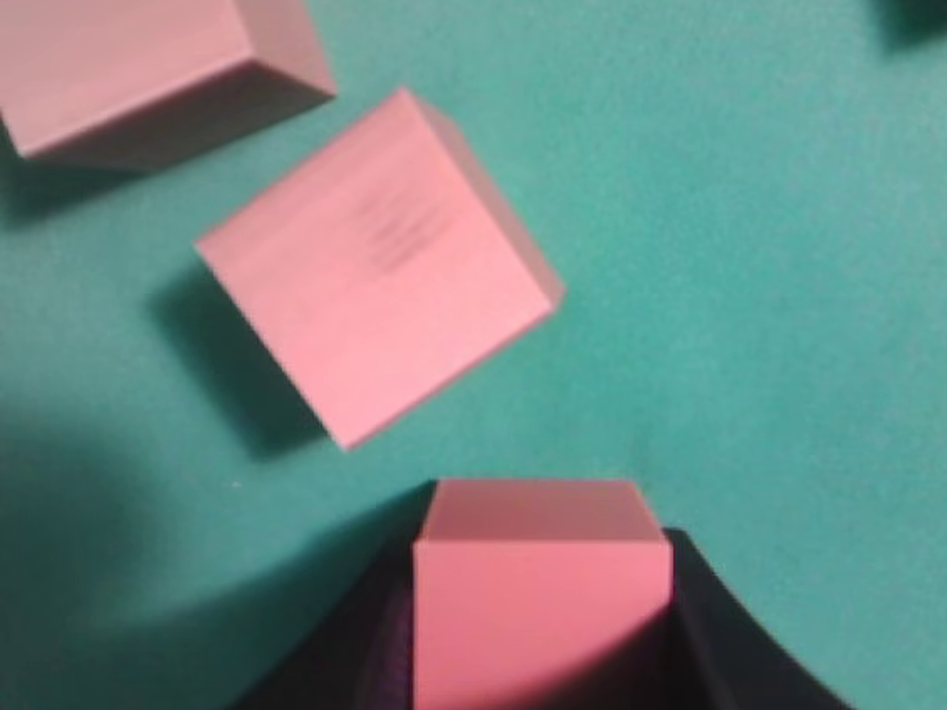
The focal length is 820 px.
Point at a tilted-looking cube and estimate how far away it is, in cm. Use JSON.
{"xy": [376, 261], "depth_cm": 9.4}
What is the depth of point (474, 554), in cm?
9.8
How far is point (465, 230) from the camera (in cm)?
9.2
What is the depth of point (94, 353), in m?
0.129
